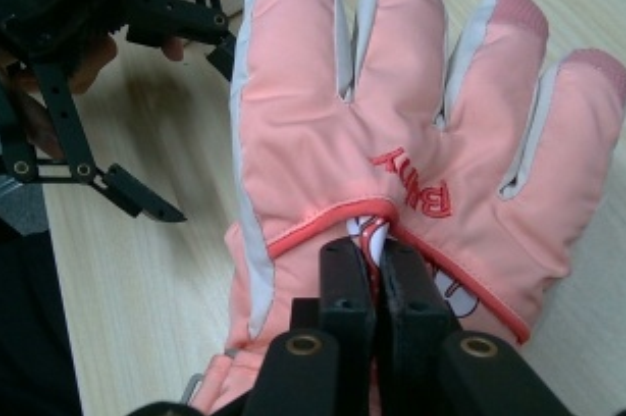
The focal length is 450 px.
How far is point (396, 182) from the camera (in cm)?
10.7
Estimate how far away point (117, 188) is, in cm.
19.9
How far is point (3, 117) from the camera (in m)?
0.177
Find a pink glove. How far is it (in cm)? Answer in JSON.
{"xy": [406, 143], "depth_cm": 11.0}
